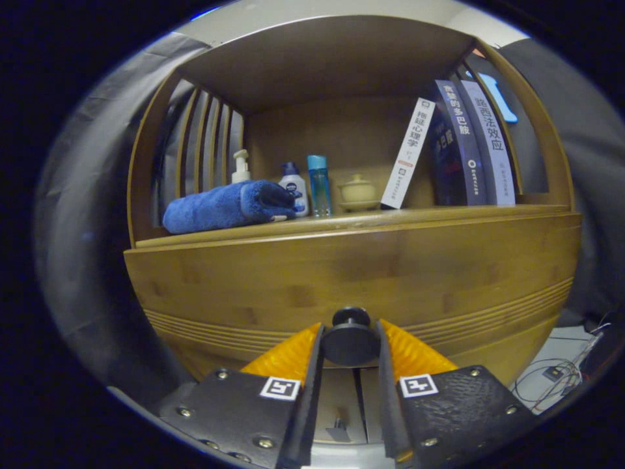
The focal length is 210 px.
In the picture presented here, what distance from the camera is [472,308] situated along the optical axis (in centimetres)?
12.9

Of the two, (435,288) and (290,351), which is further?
(435,288)

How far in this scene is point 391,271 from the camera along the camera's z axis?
0.454ft

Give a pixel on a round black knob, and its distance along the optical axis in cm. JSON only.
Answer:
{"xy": [350, 340], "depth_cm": 11.1}

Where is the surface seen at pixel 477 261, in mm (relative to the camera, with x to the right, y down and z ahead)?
(124, 23, 125)

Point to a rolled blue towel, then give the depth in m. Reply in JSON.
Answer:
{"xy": [226, 206], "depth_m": 0.233}

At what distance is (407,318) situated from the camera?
140 millimetres

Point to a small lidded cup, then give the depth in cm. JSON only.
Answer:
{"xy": [357, 193], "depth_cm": 38.8}

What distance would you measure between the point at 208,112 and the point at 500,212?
0.520 metres

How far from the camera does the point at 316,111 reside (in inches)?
18.96

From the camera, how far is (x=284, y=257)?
0.153m

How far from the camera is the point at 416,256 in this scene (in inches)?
5.28

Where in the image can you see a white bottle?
[294, 189]

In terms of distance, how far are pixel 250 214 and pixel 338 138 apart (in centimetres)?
37.1

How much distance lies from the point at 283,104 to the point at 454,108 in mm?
438

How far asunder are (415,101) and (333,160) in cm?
31.6

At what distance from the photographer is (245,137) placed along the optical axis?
0.517 m

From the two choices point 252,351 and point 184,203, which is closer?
point 252,351

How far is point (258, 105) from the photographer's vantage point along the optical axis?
467mm

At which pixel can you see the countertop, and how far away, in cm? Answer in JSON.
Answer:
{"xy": [385, 218], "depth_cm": 14.3}

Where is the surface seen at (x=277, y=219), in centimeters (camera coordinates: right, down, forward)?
(-4.6, -2.2, 27.4)

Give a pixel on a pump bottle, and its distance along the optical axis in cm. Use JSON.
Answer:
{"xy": [240, 168], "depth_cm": 43.5}

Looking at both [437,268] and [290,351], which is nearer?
[290,351]
